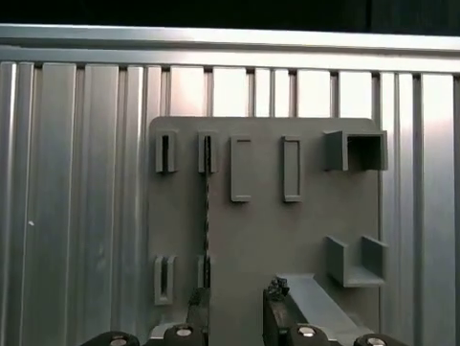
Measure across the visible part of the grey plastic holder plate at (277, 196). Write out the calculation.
True span ≈ 20.7 cm
Edges: (148, 238), (376, 238)
Span in pixels = 376 − 148 = 228 px
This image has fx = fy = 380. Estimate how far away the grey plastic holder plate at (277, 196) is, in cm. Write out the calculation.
Distance = focal length × true span ÷ span in pixels = 380 × 20.7 ÷ 228 = 34.5 cm
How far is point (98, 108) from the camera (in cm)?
35.1
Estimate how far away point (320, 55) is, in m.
0.359
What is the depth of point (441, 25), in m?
1.174
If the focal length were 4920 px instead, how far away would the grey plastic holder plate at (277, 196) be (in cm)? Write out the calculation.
Distance = focal length × true span ÷ span in pixels = 4920 × 20.7 ÷ 228 = 446.7 cm
